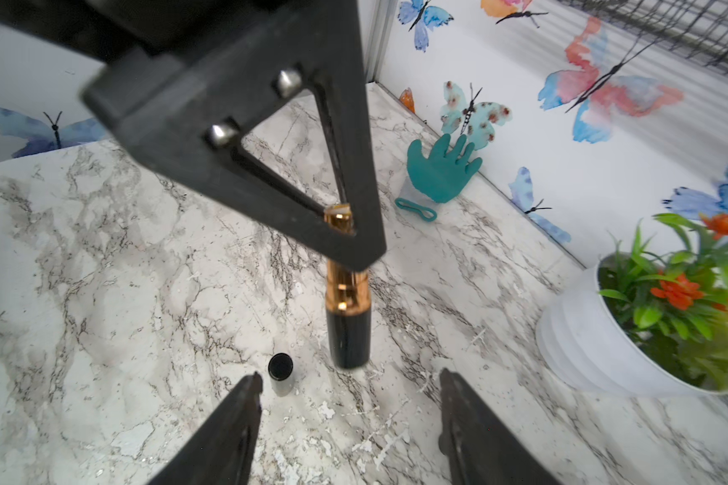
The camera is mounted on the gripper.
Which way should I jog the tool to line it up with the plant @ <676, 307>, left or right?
The plant @ <676, 307>? right.
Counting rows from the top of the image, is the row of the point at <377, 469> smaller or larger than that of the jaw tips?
The row number is larger for the point at <377, 469>.
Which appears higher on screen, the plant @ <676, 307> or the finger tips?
The plant @ <676, 307> is higher in the image.
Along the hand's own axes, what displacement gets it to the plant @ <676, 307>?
It's 270 mm right, 67 mm down and 120 mm forward.
